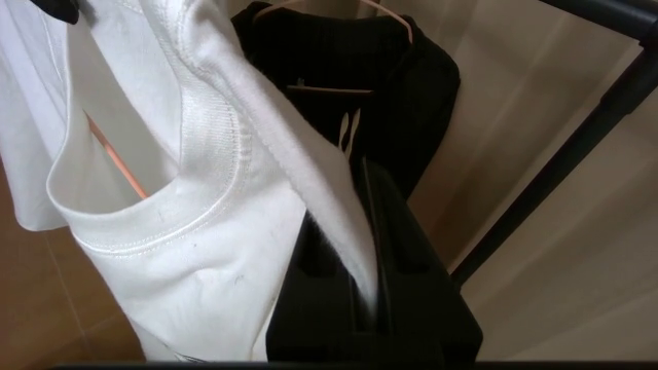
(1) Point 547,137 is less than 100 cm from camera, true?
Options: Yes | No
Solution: Yes
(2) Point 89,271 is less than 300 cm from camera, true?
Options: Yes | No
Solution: Yes
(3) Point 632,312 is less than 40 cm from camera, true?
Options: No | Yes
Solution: No
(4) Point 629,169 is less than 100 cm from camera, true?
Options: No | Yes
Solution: Yes
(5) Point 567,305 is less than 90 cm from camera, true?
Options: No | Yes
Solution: Yes
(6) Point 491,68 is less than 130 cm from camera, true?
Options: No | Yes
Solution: Yes
